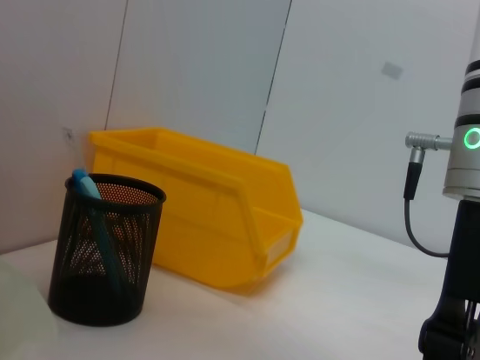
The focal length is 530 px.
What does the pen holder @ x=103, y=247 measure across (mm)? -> Something like 77 millimetres.
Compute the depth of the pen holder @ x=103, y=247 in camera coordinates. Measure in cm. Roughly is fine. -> I'd estimate 41 centimetres.
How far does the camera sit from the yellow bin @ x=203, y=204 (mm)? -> Somewhere near 519 millimetres.
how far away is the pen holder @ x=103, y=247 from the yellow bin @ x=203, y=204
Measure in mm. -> About 129 millimetres.
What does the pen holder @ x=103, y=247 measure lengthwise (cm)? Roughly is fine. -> around 13 centimetres
